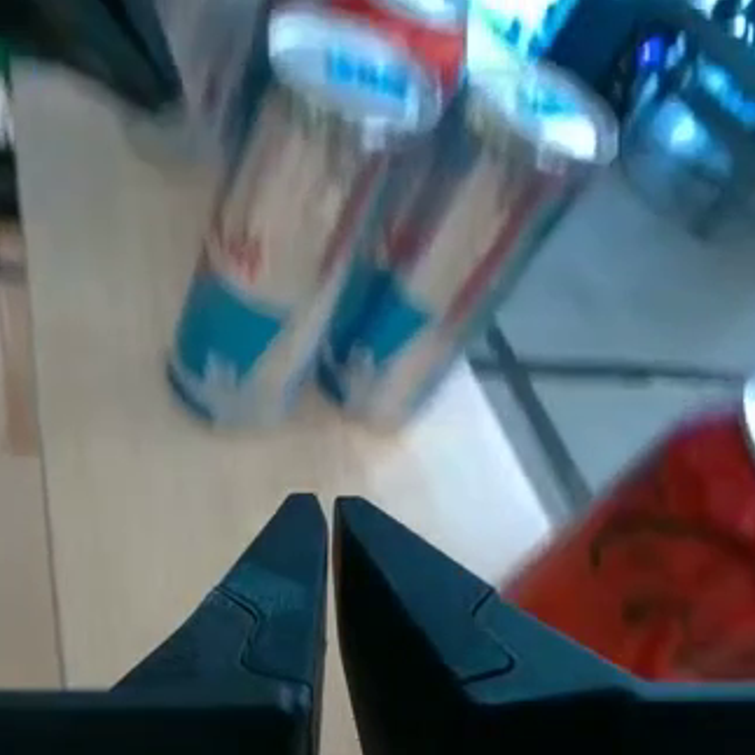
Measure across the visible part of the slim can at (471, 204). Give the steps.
True size ≈ 14.2 cm
Edge pixels: (327, 393), (569, 77)
Size in the image = √((569 − 327)² + (393 − 77)²) = 398 px
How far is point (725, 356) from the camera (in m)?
2.385
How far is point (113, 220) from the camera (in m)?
0.347
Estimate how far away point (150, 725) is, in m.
0.034
